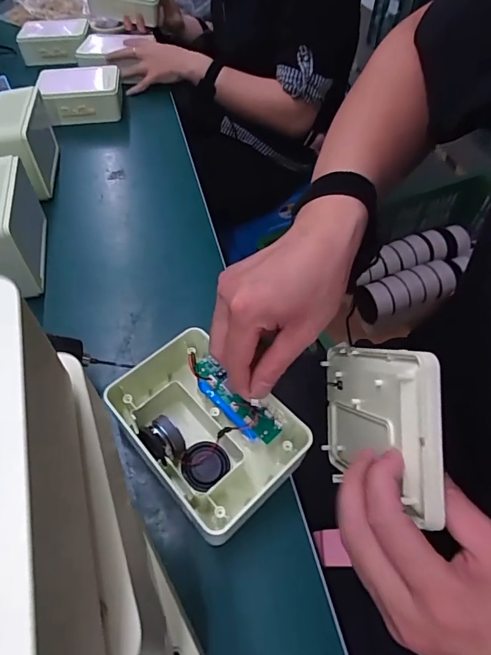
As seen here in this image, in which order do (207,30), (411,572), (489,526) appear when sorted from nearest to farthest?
(411,572) → (489,526) → (207,30)

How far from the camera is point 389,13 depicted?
211.2 cm

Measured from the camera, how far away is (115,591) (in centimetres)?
11.5

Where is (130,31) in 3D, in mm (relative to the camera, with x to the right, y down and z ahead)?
(-227, -583, 750)

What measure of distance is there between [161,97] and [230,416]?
0.631 m

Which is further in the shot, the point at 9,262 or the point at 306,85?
the point at 306,85

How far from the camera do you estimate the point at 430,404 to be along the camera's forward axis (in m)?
0.260

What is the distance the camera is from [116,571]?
0.118 meters

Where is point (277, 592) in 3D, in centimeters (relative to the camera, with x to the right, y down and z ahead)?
(2.2, 21.6, 37.3)

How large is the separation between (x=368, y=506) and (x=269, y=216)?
2.883 ft

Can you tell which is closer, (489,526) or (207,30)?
(489,526)

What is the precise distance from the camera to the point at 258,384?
0.314 m

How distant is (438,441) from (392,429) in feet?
0.089

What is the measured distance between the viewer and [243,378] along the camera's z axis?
313 mm

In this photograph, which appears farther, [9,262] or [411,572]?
[9,262]

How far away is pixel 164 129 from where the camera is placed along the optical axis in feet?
2.174

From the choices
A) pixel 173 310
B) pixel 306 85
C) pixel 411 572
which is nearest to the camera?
pixel 411 572

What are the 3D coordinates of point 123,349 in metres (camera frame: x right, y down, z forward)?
(-0.127, 0.020, 0.417)

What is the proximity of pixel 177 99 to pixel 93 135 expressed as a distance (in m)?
0.189

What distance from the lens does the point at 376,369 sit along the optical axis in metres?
0.301

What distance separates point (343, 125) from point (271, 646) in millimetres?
417

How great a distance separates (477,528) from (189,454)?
0.648 ft

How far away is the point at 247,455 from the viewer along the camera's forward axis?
0.364 metres
